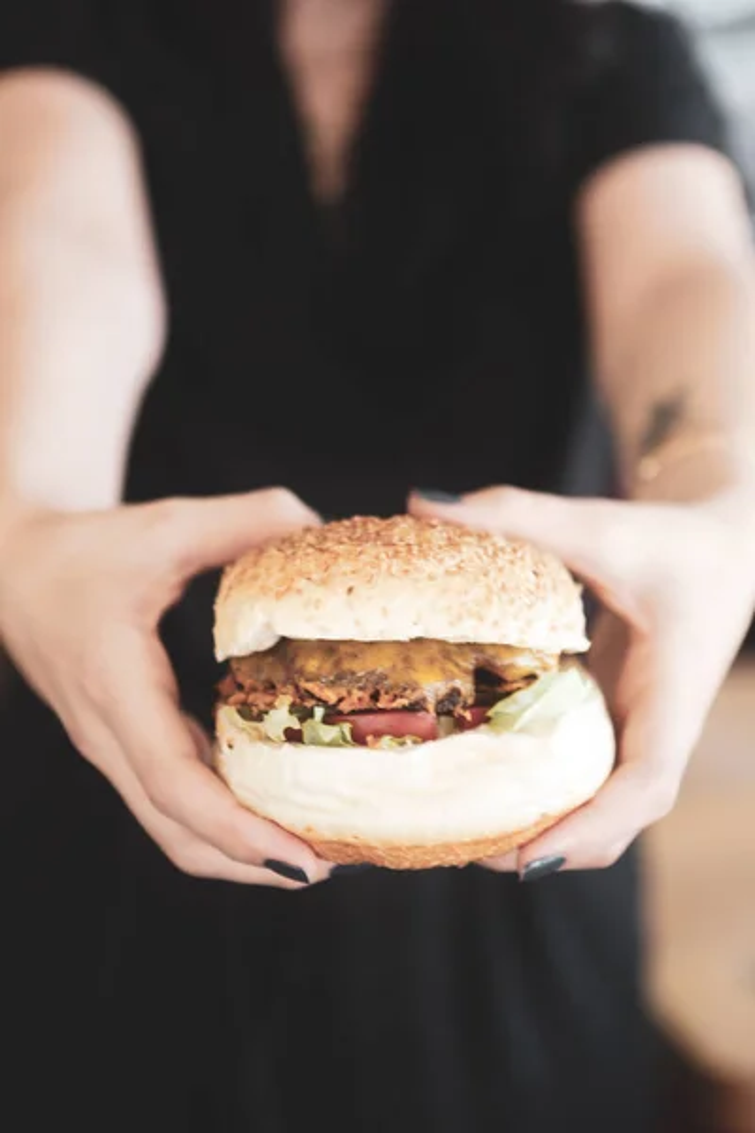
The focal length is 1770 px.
In the real world, how wide is the hamburger, in centimetres? Roughly is fine.
11 cm
What is the true length of the sesame seed bun top, not its size in pixels, in centimetres? Roughly is fine.
10 cm
Can you tell how far the tomato slice near 387,724 is from the camera, in centimetres? Roughly is fine.
49 cm
What's the biggest dimension of the burger bottom bun near 423,786, in centimetres? Roughly is fine.
10 cm
Guess the length of the beef patty. [centimetres] Roughly is fine.
9 cm
